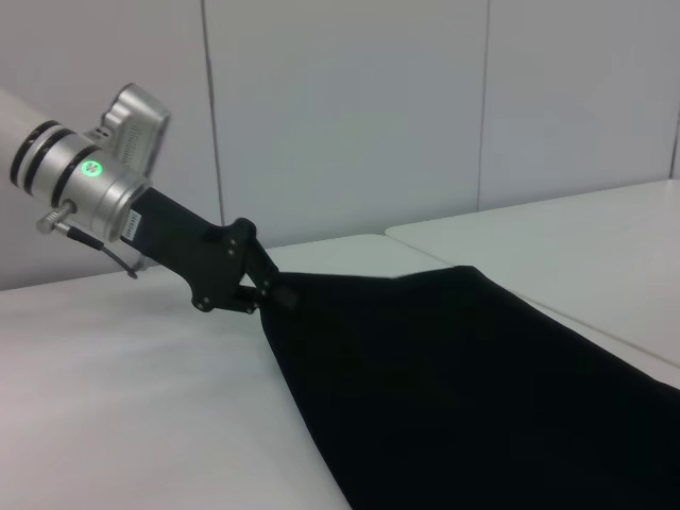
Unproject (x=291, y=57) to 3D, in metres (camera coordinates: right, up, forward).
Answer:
(-0.067, 0.239, 0.779)

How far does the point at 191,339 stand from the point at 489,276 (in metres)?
0.320

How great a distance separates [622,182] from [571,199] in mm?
122

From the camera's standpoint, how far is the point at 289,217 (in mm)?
842

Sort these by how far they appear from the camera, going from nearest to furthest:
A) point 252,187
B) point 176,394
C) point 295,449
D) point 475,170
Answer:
point 295,449, point 176,394, point 252,187, point 475,170

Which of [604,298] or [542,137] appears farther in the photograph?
[542,137]

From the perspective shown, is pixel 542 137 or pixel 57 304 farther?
pixel 542 137

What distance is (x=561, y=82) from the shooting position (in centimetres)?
96.3

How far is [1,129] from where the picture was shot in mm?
472

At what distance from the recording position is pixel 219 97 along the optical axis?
75.7cm

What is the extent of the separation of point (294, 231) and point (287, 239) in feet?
0.049

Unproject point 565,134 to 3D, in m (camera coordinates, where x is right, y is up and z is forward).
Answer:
(0.338, 0.188, 1.001)

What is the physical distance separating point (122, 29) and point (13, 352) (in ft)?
1.172

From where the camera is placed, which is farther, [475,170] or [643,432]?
[475,170]

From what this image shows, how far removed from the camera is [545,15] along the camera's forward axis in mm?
913

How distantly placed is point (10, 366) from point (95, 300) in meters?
0.145

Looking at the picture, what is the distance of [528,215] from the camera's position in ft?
3.089

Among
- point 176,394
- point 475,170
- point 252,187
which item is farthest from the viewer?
point 475,170

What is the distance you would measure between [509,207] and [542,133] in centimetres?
12.1

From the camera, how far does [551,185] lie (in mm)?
1023

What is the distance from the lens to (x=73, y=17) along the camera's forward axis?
0.670 m

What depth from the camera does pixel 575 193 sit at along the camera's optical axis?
1.052 m

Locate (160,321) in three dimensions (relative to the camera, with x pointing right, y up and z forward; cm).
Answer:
(-17.3, -6.1, 60.2)
